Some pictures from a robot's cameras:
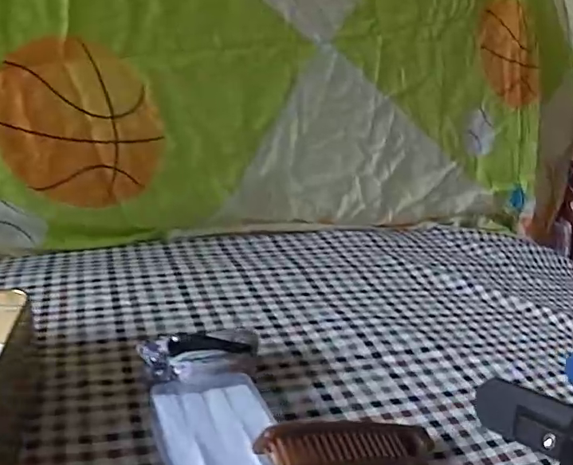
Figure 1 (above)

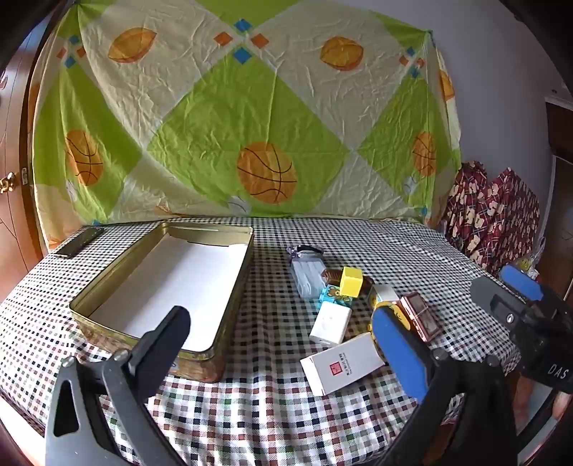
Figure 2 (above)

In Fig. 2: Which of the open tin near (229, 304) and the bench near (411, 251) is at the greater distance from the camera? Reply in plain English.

Comparing how far the open tin near (229, 304) and the bench near (411, 251) are from the camera, the farther is the bench.

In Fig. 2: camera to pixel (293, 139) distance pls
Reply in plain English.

The picture puts pixel (293, 139) at a depth of 50.0 cm.

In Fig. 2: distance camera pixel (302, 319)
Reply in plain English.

Pixel (302, 319) appears at a camera distance of 27.1 cm.

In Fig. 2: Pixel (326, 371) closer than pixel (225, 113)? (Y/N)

Y.

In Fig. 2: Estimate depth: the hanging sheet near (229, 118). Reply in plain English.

The z-distance from the camera to the hanging sheet near (229, 118) is 44.1 cm.

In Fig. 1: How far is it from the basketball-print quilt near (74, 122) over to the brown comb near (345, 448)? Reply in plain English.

The actual distance between the basketball-print quilt near (74, 122) and the brown comb near (345, 448) is close to 34.1 cm.

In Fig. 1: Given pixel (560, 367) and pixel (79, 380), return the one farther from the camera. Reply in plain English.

Checking pixel (560, 367) against pixel (79, 380), the farther from the camera turns out to be pixel (560, 367).

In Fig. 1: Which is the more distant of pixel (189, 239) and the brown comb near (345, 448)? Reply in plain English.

Given pixel (189, 239) and the brown comb near (345, 448), the farther one from the lens is pixel (189, 239).

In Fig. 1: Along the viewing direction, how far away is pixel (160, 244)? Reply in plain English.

The range from the camera to pixel (160, 244) is 48.2 cm.

